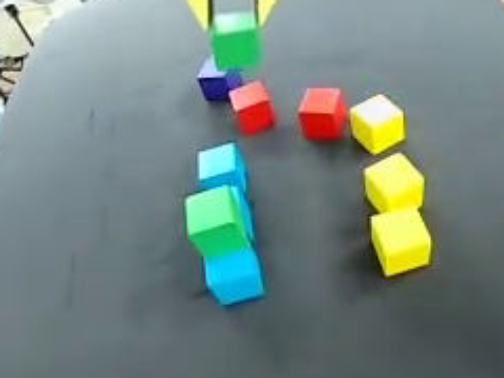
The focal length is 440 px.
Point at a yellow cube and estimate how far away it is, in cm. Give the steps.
Position in the image: (400, 234)
Endpoints: (393, 213), (410, 270)
Apparent span = √((410 − 393)² + (270 − 213)²) = 59 px
Real span ≈ 3.7 cm
Depth = focal length × real span / apparent span = 440 × 3.7 / 59 = 27.6 cm
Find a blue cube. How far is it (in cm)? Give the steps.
Position in the image: (236, 271)
Endpoints: (206, 284), (262, 271)
Apparent span = √((262 − 206)² + (284 − 271)²) = 57 px
Real span ≈ 3.6 cm
Depth = focal length × real span / apparent span = 440 × 3.6 / 57 = 27.8 cm
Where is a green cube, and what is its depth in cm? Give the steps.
Position in the image: (217, 229)
Endpoints: (205, 192), (224, 255)
Apparent span = √((224 − 205)² + (255 − 192)²) = 66 px
Real span ≈ 4.1 cm
Depth = focal length × real span / apparent span = 440 × 4.1 / 66 = 27.3 cm
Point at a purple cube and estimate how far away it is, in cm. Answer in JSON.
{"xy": [213, 80], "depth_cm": 39.0}
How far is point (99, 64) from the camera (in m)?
0.510
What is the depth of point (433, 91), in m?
0.372
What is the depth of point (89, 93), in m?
0.476
